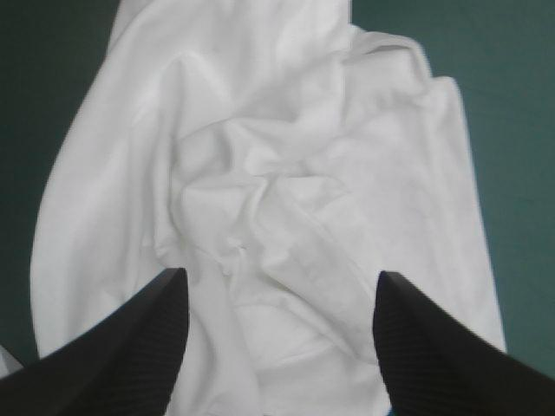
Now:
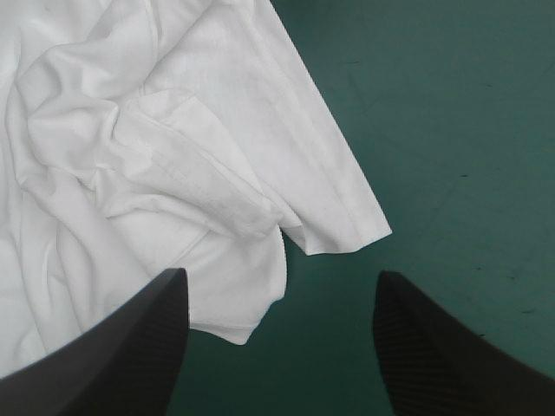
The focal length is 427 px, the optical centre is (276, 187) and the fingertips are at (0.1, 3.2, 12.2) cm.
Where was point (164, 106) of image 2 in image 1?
[313, 193]
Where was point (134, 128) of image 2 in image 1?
[280, 213]
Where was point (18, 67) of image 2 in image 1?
[177, 117]
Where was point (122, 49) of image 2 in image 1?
[301, 137]
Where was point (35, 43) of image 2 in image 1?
[199, 93]
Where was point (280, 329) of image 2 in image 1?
out of view
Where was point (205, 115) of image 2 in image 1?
[355, 215]
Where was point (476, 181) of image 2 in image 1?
out of view
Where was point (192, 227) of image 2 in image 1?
[308, 330]
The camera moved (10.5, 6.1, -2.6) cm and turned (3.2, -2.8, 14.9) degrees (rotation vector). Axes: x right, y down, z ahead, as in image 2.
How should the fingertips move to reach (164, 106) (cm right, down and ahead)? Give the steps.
Same point in image 1: (313, 193)
Lens distortion: small
Without the rotation = (313, 193) rotated by (-3.2, 2.8, -14.9) degrees = (337, 204)
Disparity in x = 337 - 164 = 173 px
Pixels from centre = 337 - 276 = 61 px
Depth = (focal length * move right - pixels from centre * move ahead) / disparity = (427 * 10.5 - 61 * (-2.6)) / 173 = (4483.5 - (-158.6)) / 173 = 4642.1 / 173 = 26.8 cm
Right of the camera = (x - centre x) * depth / focal length = (164 - 276) * 26.8 / 427 = -7.0 cm
Down from the camera = (y - centre y) * depth / focal length = (106 - 187) * 26.8 / 427 = -5.1 cm
From the fingertips = (right, down, depth) - fingertips = (-7.0, -5.1, 26.8) - (0.1, 3.2, 12.2) = (-7.1, -8.3, 14.6) cm
Between the fingers? no
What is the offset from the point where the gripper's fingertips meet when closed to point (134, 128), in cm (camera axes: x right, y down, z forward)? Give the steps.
Same point in image 1: (280, 213)
Lens distortion: small
Without the rotation = (280, 213) rotated by (-3.2, 2.8, -14.9) degrees = (310, 232)
Disparity in x = 310 - 134 = 176 px
Pixels from centre = 310 - 276 = 34 px
Depth = (focal length * move right - pixels from centre * move ahead) / disparity = (427 * 10.5 - 34 * (-2.6)) / 176 = (4483.5 - (-88.4)) / 176 = 4571.9 / 176 = 26.0 cm
Right of the camera = (x - centre x) * depth / focal length = (134 - 276) * 26.0 / 427 = -8.6 cm
Down from the camera = (y - centre y) * depth / focal length = (128 - 187) * 26.0 / 427 = -3.6 cm
From the fingertips = (right, down, depth) - fingertips = (-8.6, -3.6, 26.0) - (0.1, 3.2, 12.2) = (-8.7, -6.8, 13.8) cm
Between the fingers? no
